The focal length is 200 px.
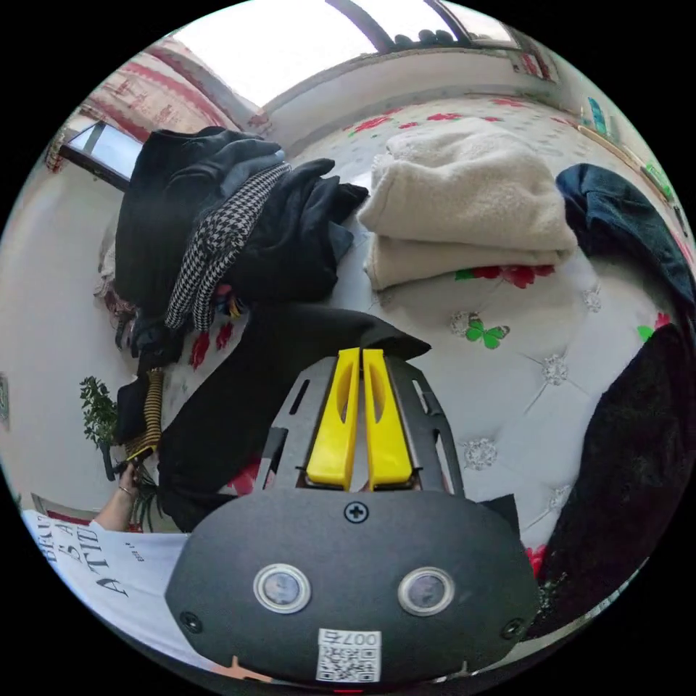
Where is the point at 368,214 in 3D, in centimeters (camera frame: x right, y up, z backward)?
(2.9, 18.8, -23.3)

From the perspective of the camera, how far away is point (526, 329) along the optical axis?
21.2 centimetres

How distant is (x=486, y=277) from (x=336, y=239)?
300 mm

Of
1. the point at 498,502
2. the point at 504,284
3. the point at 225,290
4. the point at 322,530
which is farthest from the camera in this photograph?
the point at 225,290

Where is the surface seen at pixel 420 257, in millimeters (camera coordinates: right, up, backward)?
(109, 146, -271)

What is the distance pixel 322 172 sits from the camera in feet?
1.22

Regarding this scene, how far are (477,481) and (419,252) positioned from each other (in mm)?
319

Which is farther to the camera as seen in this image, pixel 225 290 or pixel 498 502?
pixel 225 290

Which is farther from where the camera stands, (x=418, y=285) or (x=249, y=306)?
(x=249, y=306)

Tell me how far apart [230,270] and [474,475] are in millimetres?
491

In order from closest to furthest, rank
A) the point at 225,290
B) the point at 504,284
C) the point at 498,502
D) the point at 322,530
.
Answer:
the point at 322,530 → the point at 498,502 → the point at 504,284 → the point at 225,290

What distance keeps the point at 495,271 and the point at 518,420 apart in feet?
0.73

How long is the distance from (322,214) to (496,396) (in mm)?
406

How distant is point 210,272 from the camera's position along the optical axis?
0.32 meters

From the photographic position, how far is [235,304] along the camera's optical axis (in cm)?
46.0

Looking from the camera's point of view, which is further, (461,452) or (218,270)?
(218,270)

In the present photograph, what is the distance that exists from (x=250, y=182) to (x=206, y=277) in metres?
0.21

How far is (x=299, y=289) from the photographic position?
1.214ft

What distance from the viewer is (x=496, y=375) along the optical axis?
0.22 m

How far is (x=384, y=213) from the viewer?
0.22m

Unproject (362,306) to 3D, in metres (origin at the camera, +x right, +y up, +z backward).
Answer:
(0.028, 0.087, -0.355)

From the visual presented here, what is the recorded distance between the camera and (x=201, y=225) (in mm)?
249

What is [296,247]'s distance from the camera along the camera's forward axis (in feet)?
1.02
